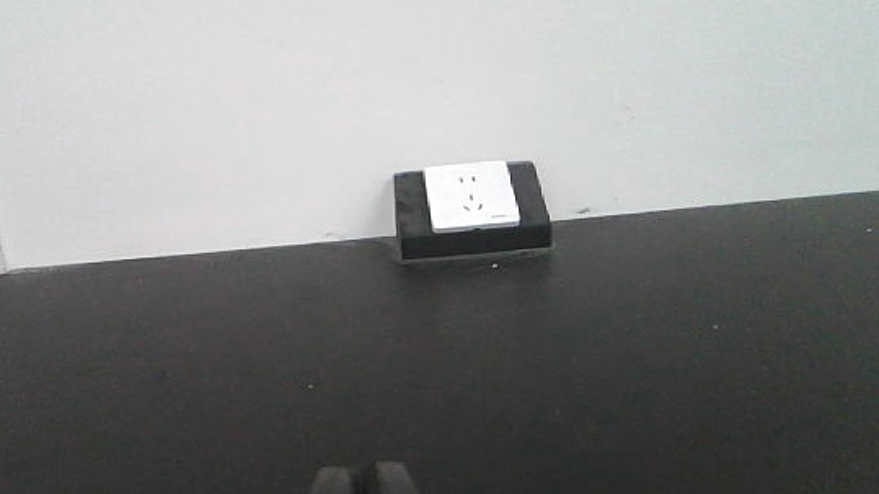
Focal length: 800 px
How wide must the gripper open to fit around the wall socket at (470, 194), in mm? 84
